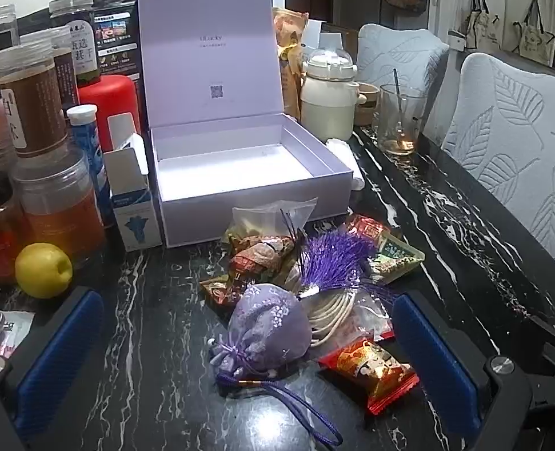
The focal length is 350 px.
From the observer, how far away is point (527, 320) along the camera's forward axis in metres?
0.286

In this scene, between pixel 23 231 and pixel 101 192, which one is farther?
pixel 101 192

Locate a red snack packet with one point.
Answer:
[369,368]

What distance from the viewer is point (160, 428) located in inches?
8.13

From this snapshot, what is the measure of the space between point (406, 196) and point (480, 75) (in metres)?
0.334

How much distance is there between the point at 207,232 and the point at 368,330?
0.197 meters

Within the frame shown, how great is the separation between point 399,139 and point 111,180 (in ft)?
1.528

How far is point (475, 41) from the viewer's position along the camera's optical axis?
66.95 inches

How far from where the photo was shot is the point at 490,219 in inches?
16.98

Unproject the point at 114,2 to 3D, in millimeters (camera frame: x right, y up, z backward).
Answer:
(-243, 336, -411)

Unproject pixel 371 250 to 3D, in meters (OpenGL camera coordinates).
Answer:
(0.083, -0.023, -0.304)

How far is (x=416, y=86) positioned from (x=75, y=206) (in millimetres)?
755

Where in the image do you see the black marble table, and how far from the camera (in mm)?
[160, 448], 194 mm

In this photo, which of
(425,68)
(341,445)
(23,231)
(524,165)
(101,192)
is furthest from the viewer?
(425,68)

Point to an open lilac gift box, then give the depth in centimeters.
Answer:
(246, 168), 51.1 centimeters

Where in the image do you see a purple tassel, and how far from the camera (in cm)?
(335,256), 29.7 cm

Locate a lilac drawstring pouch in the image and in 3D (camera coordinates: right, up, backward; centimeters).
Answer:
(272, 331), at (-0.3, -7.4, -23.9)

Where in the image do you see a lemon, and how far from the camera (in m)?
(43, 271), 0.263 m

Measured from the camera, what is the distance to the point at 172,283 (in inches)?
12.80

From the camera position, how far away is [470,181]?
52.1 cm

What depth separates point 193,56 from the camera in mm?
487

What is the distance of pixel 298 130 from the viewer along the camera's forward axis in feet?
1.707

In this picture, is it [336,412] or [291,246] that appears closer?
[336,412]
